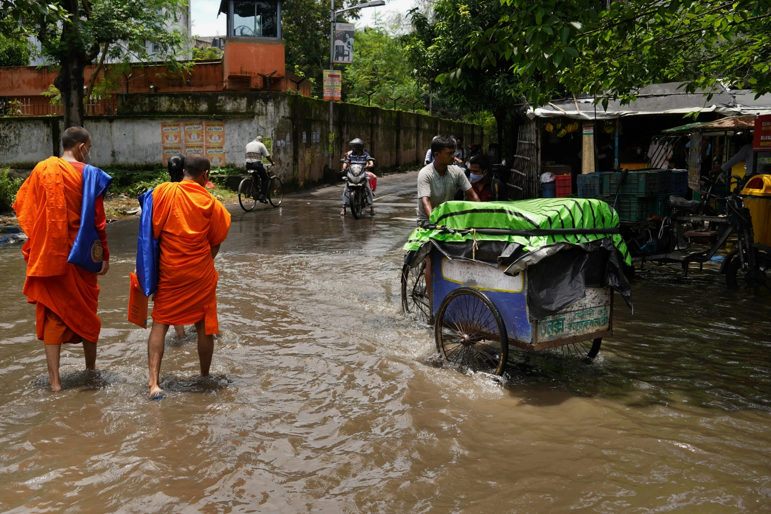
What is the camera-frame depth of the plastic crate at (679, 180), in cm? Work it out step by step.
Opposite edges: (679, 169), (679, 196)
Physical size across the line of sight: about 34.6 cm
Size in the image = 196 - 169 = 27 px
Focal length: about 700 px
Distance from the camera = focal length * physical size / size in the image = 700 * 34.6 / 27 = 897.0 cm
